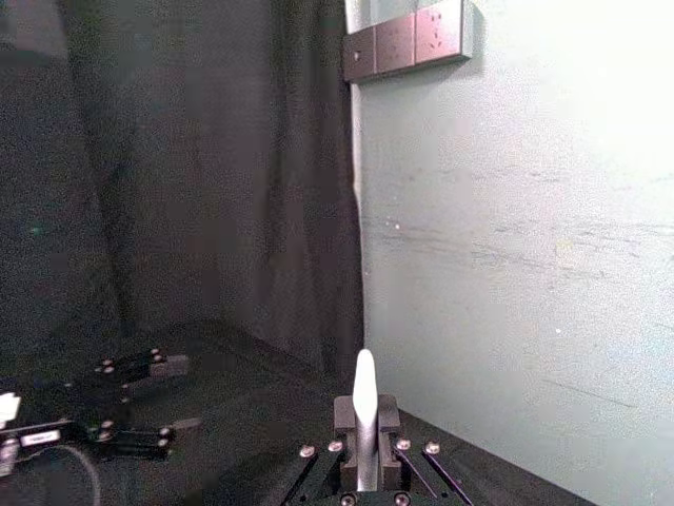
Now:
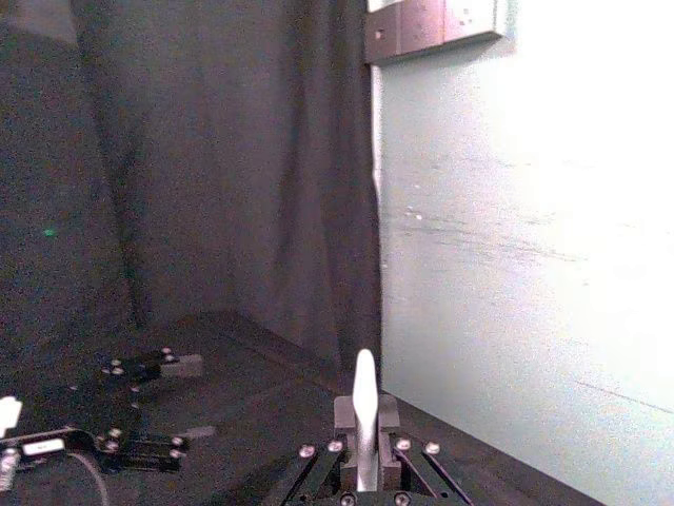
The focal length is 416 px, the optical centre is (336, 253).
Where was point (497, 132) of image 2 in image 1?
[469, 145]
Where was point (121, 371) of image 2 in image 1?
[112, 370]
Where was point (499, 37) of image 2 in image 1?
[466, 59]
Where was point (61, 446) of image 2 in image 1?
[56, 437]
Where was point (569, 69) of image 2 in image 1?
[532, 88]
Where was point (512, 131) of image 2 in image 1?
[482, 144]
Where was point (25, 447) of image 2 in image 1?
[24, 438]
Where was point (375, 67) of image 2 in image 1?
[354, 85]
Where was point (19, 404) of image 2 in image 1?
[18, 398]
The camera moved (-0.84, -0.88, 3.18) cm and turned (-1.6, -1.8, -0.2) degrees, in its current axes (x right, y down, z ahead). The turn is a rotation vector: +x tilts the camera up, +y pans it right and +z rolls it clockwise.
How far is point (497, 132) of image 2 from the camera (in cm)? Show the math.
Match in image 1: (469, 145)
Lens distortion: small
With the camera's turn undone = (469, 145) rotated by (1.6, 1.8, 0.2) degrees = (485, 132)
Parallax in x = 485 - 497 = -12 px
Pixels from centre = 485 - 336 = 149 px
Depth = (focal length * move right - pixels from centre * move ahead) / parallax = (416 * (-0.84) - 149 * 3.18) / (-12) = (-349.44 - 473.82) / (-12) = -823.26 / (-12) = 68.6 cm
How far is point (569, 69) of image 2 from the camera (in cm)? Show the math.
Match in image 1: (532, 88)
Lens distortion: small
With the camera's turn undone = (532, 88) rotated by (1.6, 1.8, 0.2) degrees = (551, 72)
Parallax in x = 551 - 569 = -18 px
Pixels from centre = 551 - 336 = 215 px
Depth = (focal length * move right - pixels from centre * move ahead) / parallax = (416 * (-0.84) - 215 * 3.18) / (-18) = (-349.44 - 683.7) / (-18) = -1033.14 / (-18) = 57.4 cm
